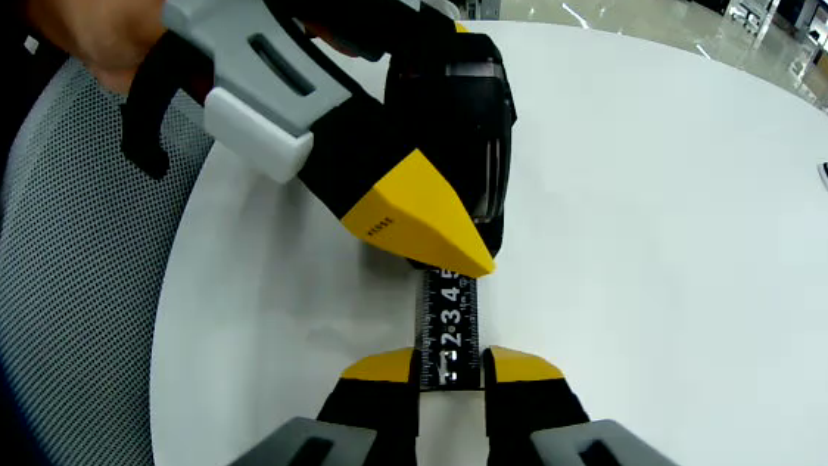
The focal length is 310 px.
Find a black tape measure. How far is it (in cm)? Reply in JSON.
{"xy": [448, 342], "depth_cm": 11.1}
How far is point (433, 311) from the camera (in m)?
0.117
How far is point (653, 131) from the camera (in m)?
0.199
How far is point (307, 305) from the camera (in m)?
0.136
